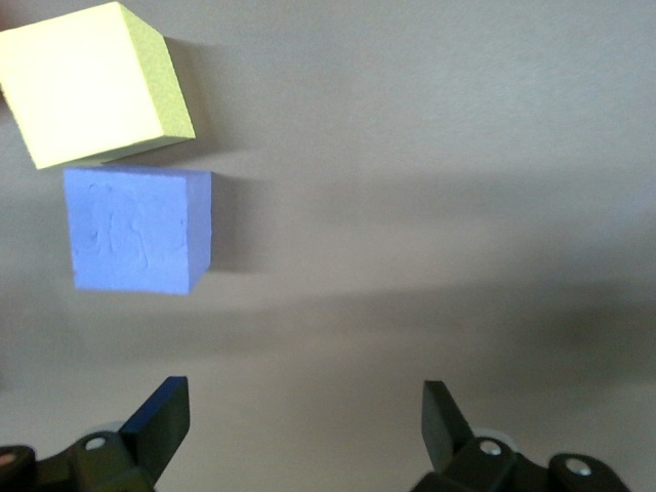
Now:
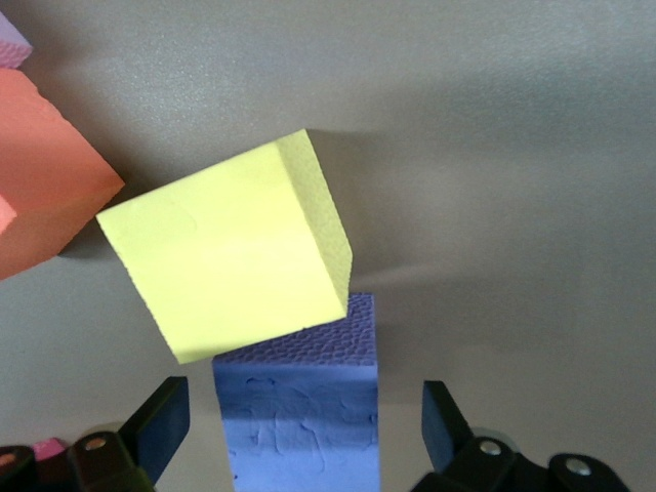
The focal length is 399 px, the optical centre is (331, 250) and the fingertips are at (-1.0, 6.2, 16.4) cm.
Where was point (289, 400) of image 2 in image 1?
[122, 205]
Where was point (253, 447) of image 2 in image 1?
[93, 246]
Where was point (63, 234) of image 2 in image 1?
out of view
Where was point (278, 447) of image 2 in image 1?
[112, 246]
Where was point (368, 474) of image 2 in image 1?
[180, 271]
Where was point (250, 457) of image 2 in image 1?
[90, 255]
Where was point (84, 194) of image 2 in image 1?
out of view
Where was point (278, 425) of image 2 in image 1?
[113, 226]
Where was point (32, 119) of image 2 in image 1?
out of view
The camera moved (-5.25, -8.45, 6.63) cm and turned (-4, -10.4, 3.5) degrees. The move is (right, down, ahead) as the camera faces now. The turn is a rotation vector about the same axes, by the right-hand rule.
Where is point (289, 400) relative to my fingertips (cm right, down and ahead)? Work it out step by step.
Match in image 1: (122, 205)
Lens distortion: small
Corrected for the turn = (122, 205) rotated by (4, 10.4, -3.5) degrees = (203, 191)
Parallax in y = 191 - 400 = -209 px
Pixels from centre = 191 - 250 = -59 px
Depth = (focal length × move down - pixels from centre × move ahead) / parallax = (399 × (-8.45) - (-59) × 6.63) / (-209) = (-3371.55 - (-391.17)) / (-209) = -2980.38 / (-209) = 14.3 cm
Right of the camera = (x - centre x) × depth / focal length = (289 - 331) × 14.3 / 399 = -1.5 cm
Down from the camera = (y - centre y) × depth / focal length = (400 - 250) × 14.3 / 399 = 5.4 cm
From the fingertips = (right, down, depth) - fingertips = (-1.5, 5.4, 14.3) - (-1.0, 6.2, 16.4) = (-0.5, -0.8, -2.1) cm
Between the fingers? yes
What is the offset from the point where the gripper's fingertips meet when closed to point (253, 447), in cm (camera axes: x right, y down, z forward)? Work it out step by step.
Match in image 1: (93, 246)
Lens distortion: small
Corrected for the turn = (93, 246) rotated by (4, 10.4, -3.5) degrees = (182, 231)
Parallax in y = 231 - 447 = -216 px
Pixels from centre = 231 - 250 = -19 px
Depth = (focal length × move down - pixels from centre × move ahead) / parallax = (399 × (-8.45) - (-19) × 6.63) / (-216) = (-3371.55 - (-125.97)) / (-216) = -3245.58 / (-216) = 15.0 cm
Right of the camera = (x - centre x) × depth / focal length = (253 - 331) × 15.0 / 399 = -2.9 cm
Down from the camera = (y - centre y) × depth / focal length = (447 - 250) × 15.0 / 399 = 7.4 cm
From the fingertips = (right, down, depth) - fingertips = (-2.9, 7.4, 15.0) - (-1.0, 6.2, 16.4) = (-1.9, 1.2, -1.4) cm
Between the fingers? maybe
